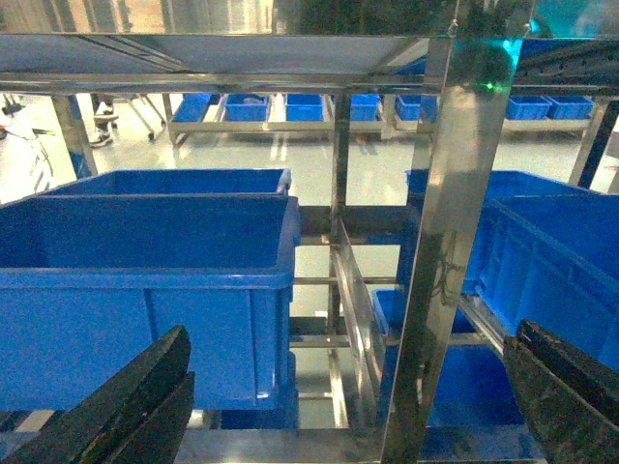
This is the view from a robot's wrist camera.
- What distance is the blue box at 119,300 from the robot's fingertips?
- That's about 34.6cm.
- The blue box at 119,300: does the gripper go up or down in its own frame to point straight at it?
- The gripper should go down.
